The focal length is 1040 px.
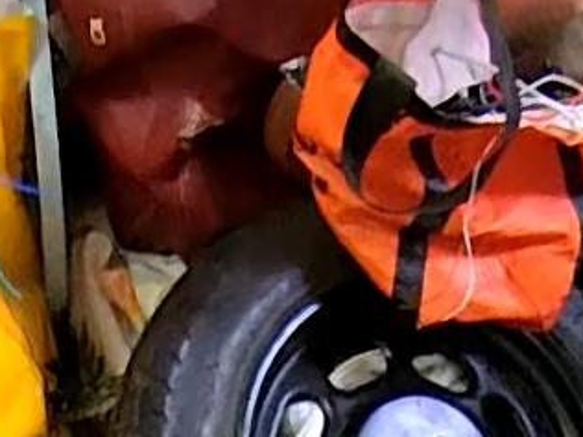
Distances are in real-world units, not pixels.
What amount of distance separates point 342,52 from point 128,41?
208 mm

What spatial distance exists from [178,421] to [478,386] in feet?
0.841

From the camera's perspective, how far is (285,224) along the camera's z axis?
70.0cm

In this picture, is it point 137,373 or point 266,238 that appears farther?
point 266,238

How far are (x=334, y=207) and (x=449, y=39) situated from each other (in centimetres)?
12.8

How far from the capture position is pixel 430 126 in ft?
1.838

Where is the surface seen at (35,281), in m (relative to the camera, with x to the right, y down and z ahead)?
(-0.180, 0.044, 0.740)

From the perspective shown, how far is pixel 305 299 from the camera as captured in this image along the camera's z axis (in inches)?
26.47

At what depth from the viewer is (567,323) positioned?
72.9cm

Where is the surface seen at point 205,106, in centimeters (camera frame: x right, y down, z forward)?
(-5.7, -7.5, 69.3)

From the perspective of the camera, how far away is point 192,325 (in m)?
0.629

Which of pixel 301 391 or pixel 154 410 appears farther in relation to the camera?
pixel 301 391

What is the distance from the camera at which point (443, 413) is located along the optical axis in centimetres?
69.7

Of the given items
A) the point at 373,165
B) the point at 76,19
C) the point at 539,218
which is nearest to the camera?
the point at 373,165

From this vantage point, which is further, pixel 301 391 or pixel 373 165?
pixel 301 391

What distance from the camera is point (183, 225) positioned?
75.1 cm

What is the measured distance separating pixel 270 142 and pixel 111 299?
0.575ft

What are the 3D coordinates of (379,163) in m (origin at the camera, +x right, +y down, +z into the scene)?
(0.050, -0.031, 0.585)

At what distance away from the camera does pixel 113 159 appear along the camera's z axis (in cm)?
77.3

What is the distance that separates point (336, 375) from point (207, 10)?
255mm

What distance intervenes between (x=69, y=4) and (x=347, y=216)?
0.260 m

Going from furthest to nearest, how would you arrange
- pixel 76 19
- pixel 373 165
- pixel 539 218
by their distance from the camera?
pixel 76 19 → pixel 539 218 → pixel 373 165

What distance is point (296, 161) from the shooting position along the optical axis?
2.216ft
